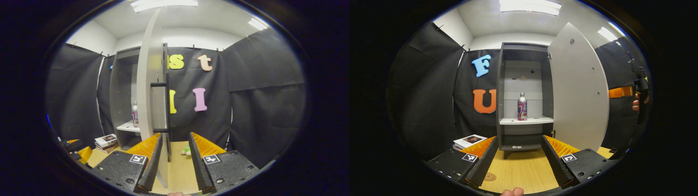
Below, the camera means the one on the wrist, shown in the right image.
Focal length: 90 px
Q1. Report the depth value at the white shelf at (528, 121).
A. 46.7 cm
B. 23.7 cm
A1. A.

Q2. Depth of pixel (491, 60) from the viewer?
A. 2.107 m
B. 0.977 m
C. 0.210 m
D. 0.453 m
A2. B.

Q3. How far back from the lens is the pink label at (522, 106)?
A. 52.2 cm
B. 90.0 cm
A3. A.

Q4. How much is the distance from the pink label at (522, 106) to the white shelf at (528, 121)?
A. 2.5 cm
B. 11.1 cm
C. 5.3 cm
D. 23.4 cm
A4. B.

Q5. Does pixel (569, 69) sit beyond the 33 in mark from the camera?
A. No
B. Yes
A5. A.

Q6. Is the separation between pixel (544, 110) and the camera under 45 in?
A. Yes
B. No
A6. A.

